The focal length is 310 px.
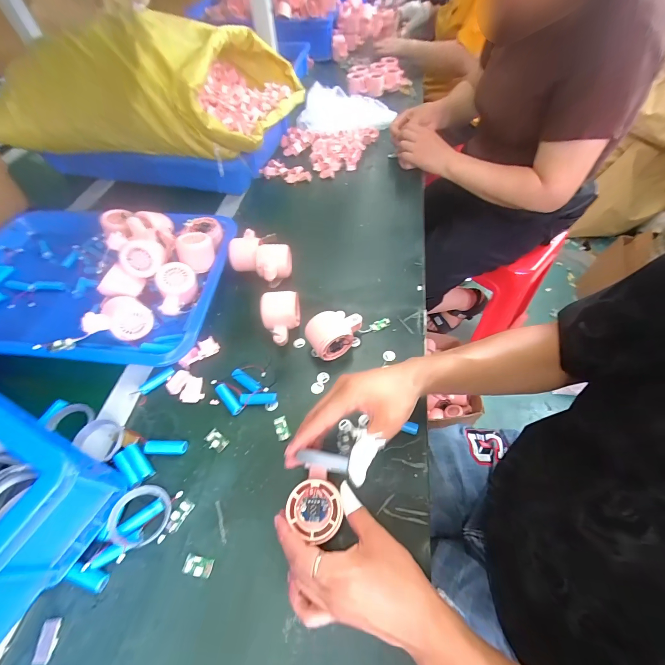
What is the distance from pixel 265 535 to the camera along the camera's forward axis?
350 millimetres

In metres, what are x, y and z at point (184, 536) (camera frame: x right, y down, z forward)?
(-0.164, 0.226, 0.346)

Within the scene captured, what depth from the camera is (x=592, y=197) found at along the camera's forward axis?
719mm

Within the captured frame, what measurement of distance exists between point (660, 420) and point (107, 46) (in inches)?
37.33

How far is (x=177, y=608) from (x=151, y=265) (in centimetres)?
43.3

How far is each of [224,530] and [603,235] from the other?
6.236 ft

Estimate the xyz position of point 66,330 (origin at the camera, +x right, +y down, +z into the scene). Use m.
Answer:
(-0.405, -0.002, 0.474)

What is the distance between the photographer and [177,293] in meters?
0.48

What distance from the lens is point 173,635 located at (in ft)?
0.98

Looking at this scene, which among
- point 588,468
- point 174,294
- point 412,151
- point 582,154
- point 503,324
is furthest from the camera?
point 503,324

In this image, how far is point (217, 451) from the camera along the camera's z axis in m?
0.40

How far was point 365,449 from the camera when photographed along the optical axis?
30.6cm

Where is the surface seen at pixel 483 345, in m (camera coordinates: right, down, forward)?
(0.188, 0.016, 0.388)

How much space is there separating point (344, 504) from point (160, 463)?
23.3 cm

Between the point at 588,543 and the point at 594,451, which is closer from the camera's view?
the point at 588,543

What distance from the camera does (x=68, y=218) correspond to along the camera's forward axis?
2.030ft

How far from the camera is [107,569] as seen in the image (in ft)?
1.07

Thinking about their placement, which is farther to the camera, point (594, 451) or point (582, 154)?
point (582, 154)

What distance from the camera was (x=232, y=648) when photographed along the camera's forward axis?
292 mm

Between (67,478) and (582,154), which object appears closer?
(67,478)

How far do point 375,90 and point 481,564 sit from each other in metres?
1.14

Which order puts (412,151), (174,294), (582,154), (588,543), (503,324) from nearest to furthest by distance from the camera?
(588,543), (174,294), (582,154), (412,151), (503,324)

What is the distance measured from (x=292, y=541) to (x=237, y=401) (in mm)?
194
